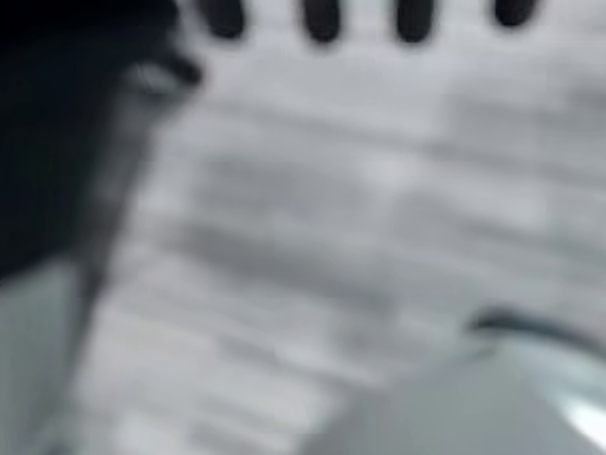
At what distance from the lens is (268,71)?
0.718 m

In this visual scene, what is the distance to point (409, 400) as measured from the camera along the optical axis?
0.202 m

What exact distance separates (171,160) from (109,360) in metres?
0.215

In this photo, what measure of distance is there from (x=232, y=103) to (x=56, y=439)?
600mm

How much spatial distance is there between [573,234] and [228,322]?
1.119ft

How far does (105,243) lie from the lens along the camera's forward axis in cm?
76.4

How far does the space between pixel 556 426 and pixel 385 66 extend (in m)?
0.516

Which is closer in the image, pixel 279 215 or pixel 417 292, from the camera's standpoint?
pixel 417 292

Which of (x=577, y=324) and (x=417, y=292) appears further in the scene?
(x=417, y=292)

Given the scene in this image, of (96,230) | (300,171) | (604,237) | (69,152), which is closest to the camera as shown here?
(69,152)

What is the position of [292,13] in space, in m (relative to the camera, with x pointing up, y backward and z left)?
(0.233, -0.718, 0.012)

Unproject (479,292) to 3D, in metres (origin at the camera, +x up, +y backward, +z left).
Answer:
(-0.058, -0.596, -0.158)

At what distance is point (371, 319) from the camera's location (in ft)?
2.075

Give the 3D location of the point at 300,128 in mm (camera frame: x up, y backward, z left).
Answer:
(103, -692, 2)

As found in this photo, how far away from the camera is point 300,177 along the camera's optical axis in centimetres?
68.3

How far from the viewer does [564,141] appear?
583 millimetres

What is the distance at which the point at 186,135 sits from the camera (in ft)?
2.449

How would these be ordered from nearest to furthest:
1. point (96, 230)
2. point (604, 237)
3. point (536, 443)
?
point (536, 443)
point (604, 237)
point (96, 230)

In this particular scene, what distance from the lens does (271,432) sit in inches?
25.81

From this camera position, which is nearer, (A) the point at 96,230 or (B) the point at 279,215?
(B) the point at 279,215

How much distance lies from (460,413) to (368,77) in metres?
0.517

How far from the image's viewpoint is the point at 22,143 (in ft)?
0.299

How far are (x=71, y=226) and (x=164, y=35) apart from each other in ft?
0.124
